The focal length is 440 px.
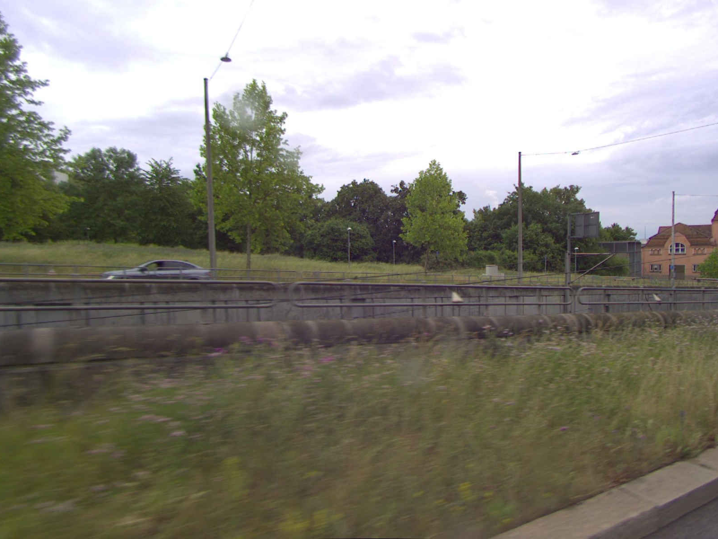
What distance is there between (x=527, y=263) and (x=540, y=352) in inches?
2386

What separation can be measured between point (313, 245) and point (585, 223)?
2943cm

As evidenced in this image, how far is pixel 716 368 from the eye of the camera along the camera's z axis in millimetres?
4882

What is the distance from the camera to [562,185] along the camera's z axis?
71956 millimetres

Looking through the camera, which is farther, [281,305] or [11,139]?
[11,139]

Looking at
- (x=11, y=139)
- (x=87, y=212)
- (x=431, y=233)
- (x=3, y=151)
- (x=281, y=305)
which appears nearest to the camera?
(x=281, y=305)

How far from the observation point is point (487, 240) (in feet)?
231

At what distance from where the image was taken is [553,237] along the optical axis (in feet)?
223

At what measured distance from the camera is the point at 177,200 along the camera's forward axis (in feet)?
188

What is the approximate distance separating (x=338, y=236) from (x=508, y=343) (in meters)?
46.7

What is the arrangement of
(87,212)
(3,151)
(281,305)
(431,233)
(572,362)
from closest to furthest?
(572,362)
(281,305)
(3,151)
(431,233)
(87,212)

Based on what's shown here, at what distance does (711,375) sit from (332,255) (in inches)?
1860

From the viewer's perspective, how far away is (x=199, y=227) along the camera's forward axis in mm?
59415

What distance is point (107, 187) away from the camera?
5588 centimetres

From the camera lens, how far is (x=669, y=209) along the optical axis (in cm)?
5421

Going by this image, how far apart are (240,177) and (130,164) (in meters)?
28.1

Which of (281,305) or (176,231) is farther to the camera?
(176,231)

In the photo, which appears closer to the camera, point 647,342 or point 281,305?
point 647,342

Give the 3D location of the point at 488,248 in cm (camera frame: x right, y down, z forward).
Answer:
(2087, -327, 7006)

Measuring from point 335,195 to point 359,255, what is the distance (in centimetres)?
1660

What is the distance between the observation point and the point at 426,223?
38.0 meters

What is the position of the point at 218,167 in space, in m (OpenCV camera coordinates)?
(-9.77, -6.86, 31.35)

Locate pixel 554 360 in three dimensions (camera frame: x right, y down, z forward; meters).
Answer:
(2.24, 1.00, 4.98)
